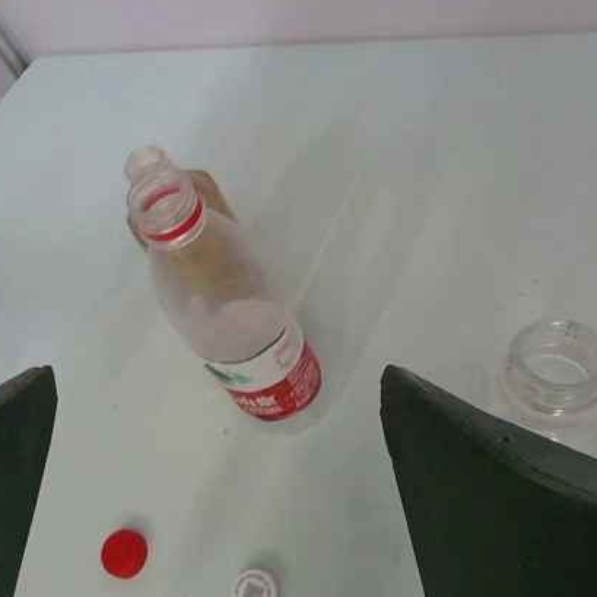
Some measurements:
Operator: Which side of the red cap at (124, 551), left or right from the camera's view, is nearer to the red-and-white labelled bottle at (219, 297) for a hand to reach in?
Robot: Right.
Operator: Would you advise leaving a smaller empty area for the red cap at (124, 551) than for the red-and-white labelled bottle at (219, 297) on a desk?
Robot: Yes.
Operator: If the arm must approach the red-and-white labelled bottle at (219, 297) from the side without crossing over the red cap at (124, 551) in the image, should it come from the right or left?
Robot: Right.
Operator: Suppose you set the red-and-white labelled bottle at (219, 297) and the white cap at (254, 596) one over the other. Which one could fully conceal the other beneath it, the red-and-white labelled bottle at (219, 297) or the white cap at (254, 596)?
Robot: The red-and-white labelled bottle.
